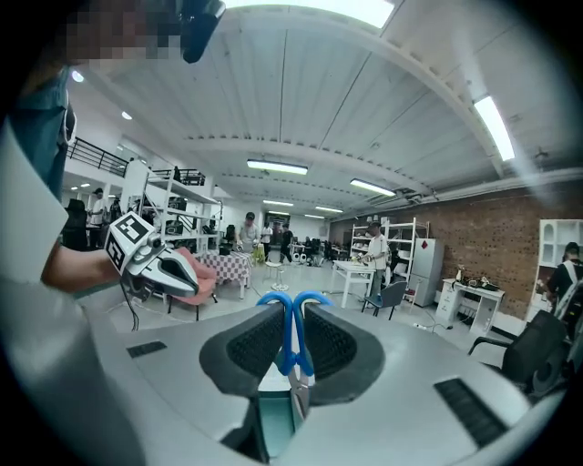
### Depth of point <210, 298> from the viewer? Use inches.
The camera is 87 in from point <210, 298>.

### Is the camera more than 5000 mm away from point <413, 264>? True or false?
False

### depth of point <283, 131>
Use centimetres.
Its depth is about 208 cm.

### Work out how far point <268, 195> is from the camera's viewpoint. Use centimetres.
I'd say 572 cm.

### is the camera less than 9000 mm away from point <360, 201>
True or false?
True

